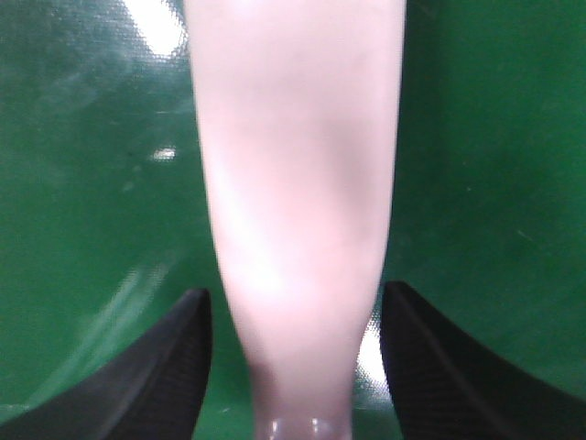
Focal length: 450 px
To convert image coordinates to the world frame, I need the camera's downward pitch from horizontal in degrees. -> 67 degrees
